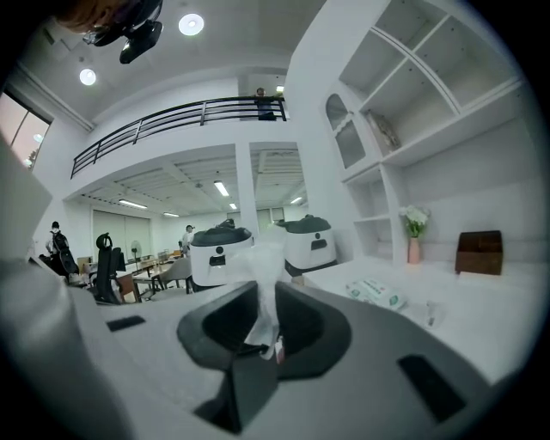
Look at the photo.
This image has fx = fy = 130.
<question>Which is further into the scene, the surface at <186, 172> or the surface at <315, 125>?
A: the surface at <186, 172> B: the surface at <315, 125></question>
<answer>A</answer>
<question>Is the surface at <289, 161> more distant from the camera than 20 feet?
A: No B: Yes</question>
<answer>A</answer>
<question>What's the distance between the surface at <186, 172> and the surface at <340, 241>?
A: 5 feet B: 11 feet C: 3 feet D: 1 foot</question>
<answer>B</answer>
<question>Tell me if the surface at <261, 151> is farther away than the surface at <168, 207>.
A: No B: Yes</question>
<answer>A</answer>
